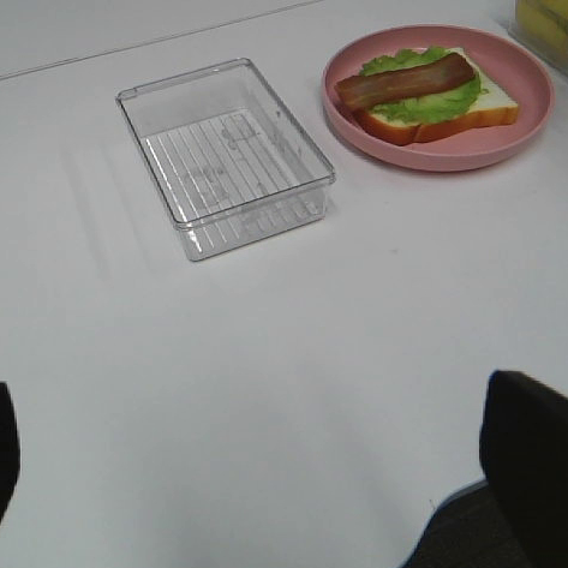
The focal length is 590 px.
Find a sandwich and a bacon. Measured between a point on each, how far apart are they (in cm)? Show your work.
Sandwich: at (429, 95), depth ≈ 54.9 cm
Bacon: at (359, 90), depth ≈ 55.2 cm
Gap across the image ≈ 6.3 cm
Depth gap = 55.2 − 54.9 = 0.3 cm
Straight-line distance = √(gap across the image² + depth gap²) = √(6.3² + 0.3²) = 6.3 cm
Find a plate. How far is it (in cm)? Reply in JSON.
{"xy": [510, 66], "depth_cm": 58.8}
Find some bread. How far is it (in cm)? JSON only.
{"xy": [492, 108], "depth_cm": 53.9}
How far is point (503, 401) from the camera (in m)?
0.11
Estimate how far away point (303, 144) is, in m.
0.50
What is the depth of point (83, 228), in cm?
50.3
